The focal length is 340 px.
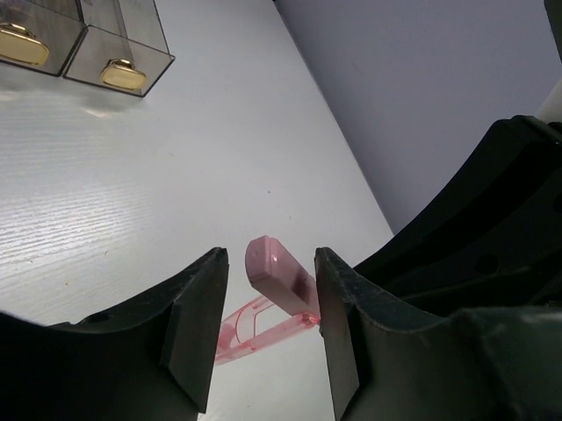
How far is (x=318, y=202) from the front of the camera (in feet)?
1.749

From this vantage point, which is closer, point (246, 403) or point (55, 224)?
point (55, 224)

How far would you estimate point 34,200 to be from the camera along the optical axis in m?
0.248

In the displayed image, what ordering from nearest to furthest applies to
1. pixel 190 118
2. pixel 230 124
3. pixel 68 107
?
pixel 68 107
pixel 190 118
pixel 230 124

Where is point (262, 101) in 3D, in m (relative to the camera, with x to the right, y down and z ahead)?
(-0.032, -0.178, 0.533)

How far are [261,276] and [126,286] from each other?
19.2cm

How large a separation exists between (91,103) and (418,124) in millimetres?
585

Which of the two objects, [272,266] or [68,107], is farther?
[68,107]

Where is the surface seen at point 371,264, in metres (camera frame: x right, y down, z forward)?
(0.041, 0.023, 0.161)

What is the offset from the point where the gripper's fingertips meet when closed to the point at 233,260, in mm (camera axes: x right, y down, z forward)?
(-47, 32, 212)

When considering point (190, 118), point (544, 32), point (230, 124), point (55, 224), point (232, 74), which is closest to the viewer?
point (55, 224)

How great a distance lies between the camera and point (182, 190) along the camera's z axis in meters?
0.351

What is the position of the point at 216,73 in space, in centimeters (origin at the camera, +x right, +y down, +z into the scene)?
(-9.3, -19.8, 47.6)

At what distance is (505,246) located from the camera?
127 millimetres

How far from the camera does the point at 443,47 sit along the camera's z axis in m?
0.628

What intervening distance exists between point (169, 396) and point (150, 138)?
1.032ft

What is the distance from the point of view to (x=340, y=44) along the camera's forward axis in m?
0.735

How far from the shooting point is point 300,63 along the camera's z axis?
701 mm

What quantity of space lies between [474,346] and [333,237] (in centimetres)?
49.3

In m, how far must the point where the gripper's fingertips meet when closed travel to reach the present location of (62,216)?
0.196

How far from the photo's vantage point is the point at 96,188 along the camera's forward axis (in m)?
0.286

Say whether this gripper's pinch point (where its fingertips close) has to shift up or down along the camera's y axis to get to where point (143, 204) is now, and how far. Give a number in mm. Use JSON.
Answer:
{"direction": "up", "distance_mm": 26}

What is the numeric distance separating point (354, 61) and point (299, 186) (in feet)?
1.233

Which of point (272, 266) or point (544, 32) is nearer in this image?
point (272, 266)

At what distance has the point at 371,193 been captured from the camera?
27.34 inches

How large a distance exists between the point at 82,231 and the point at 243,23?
0.485m

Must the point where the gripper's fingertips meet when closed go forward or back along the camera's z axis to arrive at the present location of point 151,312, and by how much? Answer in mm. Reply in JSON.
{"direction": "back", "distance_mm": 72}
